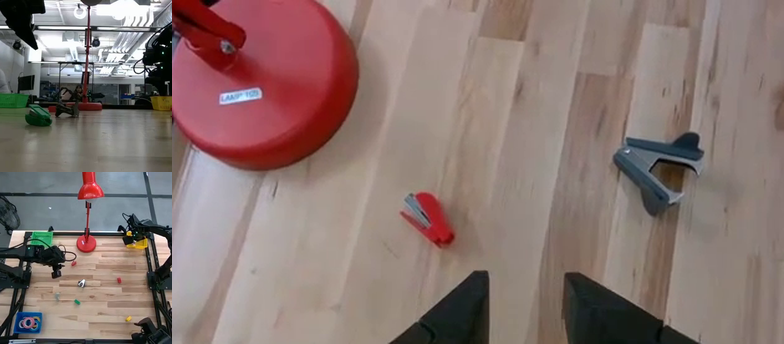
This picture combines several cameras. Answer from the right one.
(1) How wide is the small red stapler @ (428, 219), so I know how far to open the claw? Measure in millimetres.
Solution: 22 mm
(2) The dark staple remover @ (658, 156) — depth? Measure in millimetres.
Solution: 274 mm
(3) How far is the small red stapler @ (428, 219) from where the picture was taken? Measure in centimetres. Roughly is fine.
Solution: 28 cm
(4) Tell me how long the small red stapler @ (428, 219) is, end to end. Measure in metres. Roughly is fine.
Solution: 0.04 m
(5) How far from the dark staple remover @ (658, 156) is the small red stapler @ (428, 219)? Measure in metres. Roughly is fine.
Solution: 0.16 m
